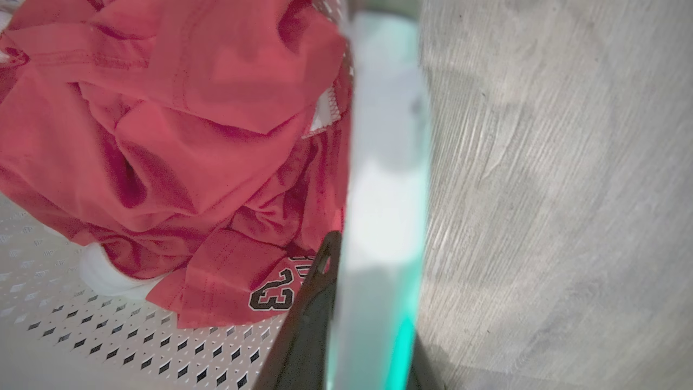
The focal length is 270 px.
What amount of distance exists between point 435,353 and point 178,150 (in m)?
0.369

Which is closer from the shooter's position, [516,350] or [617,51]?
[617,51]

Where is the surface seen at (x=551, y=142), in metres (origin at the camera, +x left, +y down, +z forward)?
(-0.182, -0.045, 0.229)

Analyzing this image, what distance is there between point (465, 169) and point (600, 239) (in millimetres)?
160

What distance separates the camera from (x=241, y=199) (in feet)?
0.550

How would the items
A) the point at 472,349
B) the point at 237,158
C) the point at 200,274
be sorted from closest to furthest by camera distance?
the point at 237,158, the point at 200,274, the point at 472,349

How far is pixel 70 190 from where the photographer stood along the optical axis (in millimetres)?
164

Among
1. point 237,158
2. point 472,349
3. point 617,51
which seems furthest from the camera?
point 472,349

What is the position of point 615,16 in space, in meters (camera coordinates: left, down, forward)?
(-0.203, -0.132, 0.185)

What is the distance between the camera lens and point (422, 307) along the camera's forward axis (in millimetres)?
314

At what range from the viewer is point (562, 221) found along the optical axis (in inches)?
10.18

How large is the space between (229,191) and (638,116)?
1.093 ft

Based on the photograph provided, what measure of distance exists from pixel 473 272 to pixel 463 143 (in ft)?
0.474

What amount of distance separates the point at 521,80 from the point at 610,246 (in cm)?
20.0

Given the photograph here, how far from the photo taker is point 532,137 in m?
0.229

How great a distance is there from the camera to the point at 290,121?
0.147 m

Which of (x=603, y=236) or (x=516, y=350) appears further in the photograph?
(x=516, y=350)

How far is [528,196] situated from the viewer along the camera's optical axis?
0.835 feet

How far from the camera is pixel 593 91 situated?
20.9cm

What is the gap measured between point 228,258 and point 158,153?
78 mm

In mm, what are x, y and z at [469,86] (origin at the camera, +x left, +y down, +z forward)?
(-104, -89, 220)

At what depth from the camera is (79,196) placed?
0.165 m

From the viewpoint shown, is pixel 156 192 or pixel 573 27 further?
pixel 573 27
